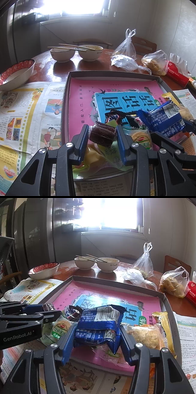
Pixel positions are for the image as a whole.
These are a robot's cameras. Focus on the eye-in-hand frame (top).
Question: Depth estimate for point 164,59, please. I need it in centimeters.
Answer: about 36.2 centimeters

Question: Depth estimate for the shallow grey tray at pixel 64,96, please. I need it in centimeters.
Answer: about 16.5 centimeters

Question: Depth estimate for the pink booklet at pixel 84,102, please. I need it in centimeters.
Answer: about 19.3 centimeters

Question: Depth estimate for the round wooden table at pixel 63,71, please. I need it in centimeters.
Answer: about 30.8 centimeters

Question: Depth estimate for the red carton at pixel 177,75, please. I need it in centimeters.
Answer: about 36.5 centimeters

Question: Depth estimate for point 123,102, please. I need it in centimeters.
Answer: about 20.8 centimeters

